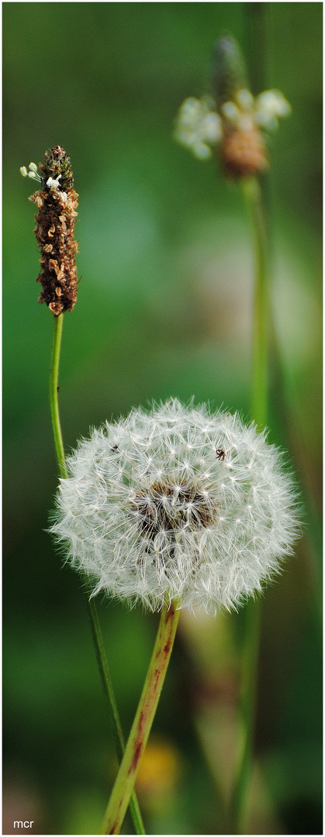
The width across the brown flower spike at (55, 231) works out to 0.007 m.
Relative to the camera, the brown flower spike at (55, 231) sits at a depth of 0.125 m.
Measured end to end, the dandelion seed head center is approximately 0.016 m.
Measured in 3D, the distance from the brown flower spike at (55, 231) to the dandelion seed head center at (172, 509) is 0.053 m.
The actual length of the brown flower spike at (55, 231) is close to 0.028 m.
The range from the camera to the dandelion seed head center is 0.135 m.
